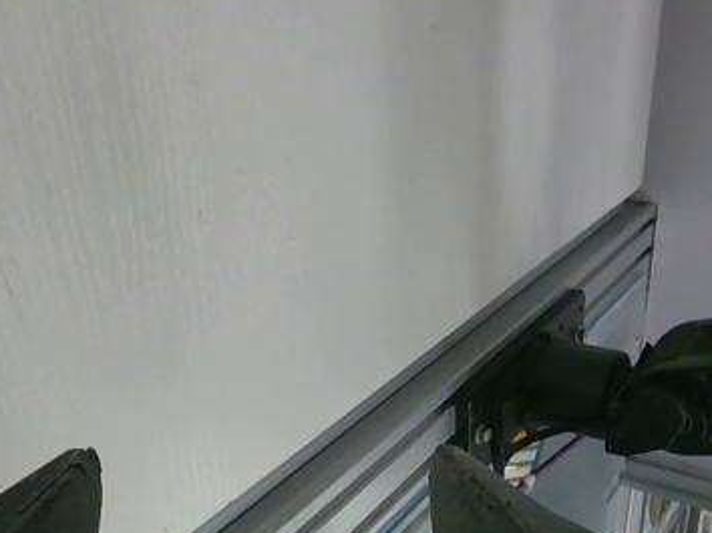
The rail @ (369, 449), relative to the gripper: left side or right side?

Right

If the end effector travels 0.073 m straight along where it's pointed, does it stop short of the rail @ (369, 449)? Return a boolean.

True

